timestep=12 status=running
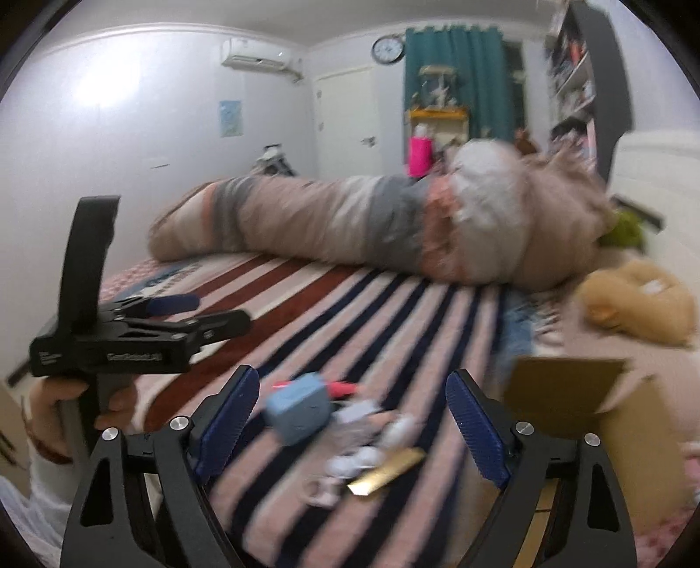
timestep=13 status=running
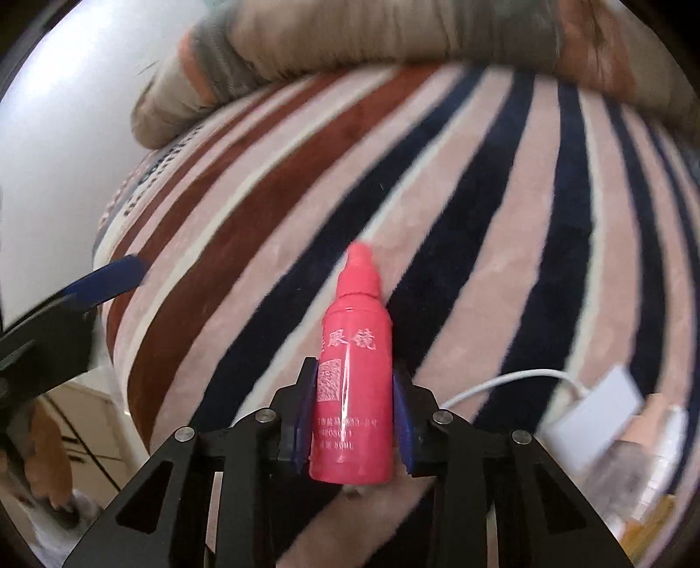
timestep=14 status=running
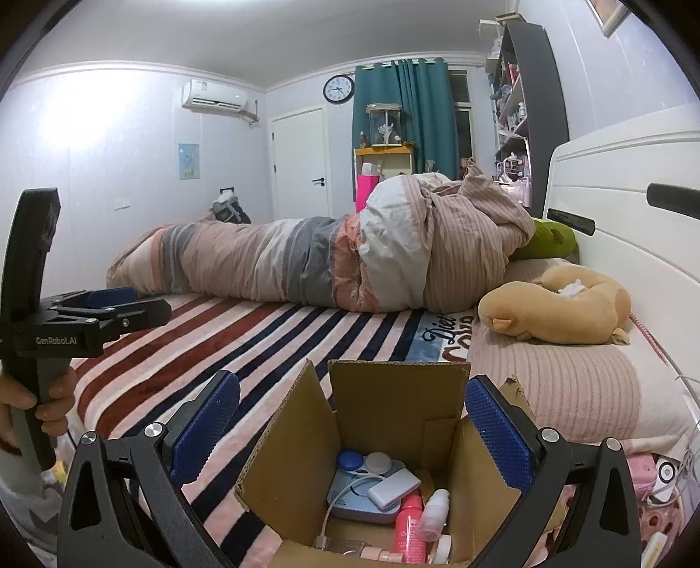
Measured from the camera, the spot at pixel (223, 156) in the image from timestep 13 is 328 mm away.
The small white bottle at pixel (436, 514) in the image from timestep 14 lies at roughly 185 mm from the camera.
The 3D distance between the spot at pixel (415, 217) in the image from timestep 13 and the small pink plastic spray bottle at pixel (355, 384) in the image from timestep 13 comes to 120 mm.
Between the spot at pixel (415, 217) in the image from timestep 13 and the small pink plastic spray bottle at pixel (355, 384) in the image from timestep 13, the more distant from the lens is the spot at pixel (415, 217) in the image from timestep 13.
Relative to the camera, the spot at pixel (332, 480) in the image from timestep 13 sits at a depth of 84 mm.
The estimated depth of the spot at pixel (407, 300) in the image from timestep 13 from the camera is 147 mm.
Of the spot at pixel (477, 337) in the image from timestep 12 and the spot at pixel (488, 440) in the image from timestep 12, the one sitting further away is the spot at pixel (477, 337) in the image from timestep 12.
